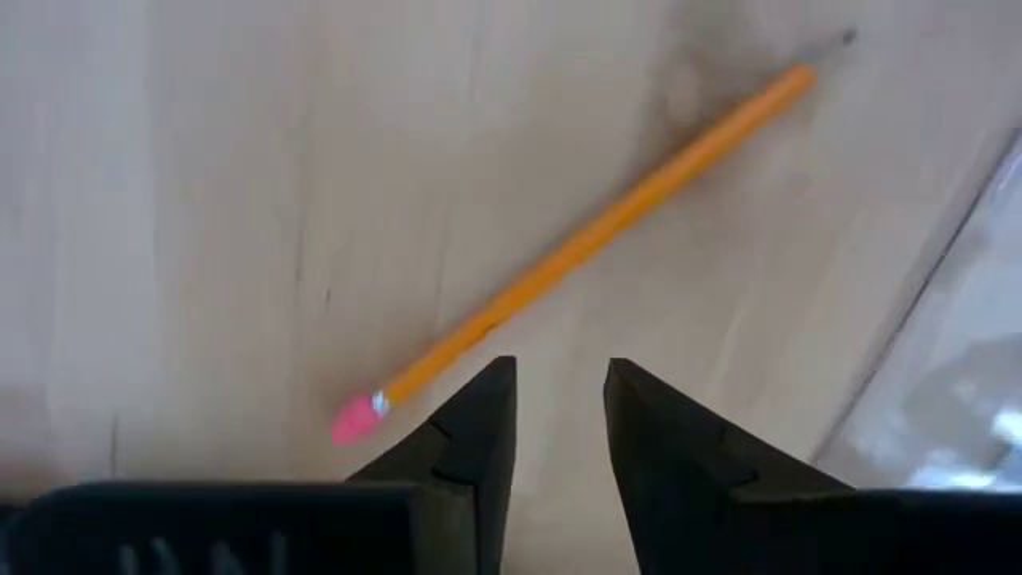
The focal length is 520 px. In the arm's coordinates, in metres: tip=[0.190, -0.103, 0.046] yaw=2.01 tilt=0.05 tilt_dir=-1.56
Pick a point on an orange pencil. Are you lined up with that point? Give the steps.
Orange pencil: pixel (591, 240)
Spot straight below the gripper: (556, 294)
Gap right in the picture ~ 0.010 m
Gap up in the picture ~ 0.019 m
Picture right, in the arm's axes = (cos(yaw), sin(yaw)) = (cos(2.01), sin(2.01)) = (-0.425, 0.905)
Picture up, in the arm's axes = (-sin(yaw), cos(yaw)) = (-0.905, -0.425)
Move = gap right * picture right + gap up * picture up = 0.010 * (-0.425, 0.905) + 0.019 * (-0.905, -0.425) = (-0.021, 0.001) m
Target = tip + move = (0.190, -0.103) + (-0.021, 0.001) = (0.169, -0.102) m
Length of the move = sqrt((-0.021)**2 + 0.001**2) = 0.021 m
Lined up (within 0.02 m)? 0.021 >= 0.02, so no
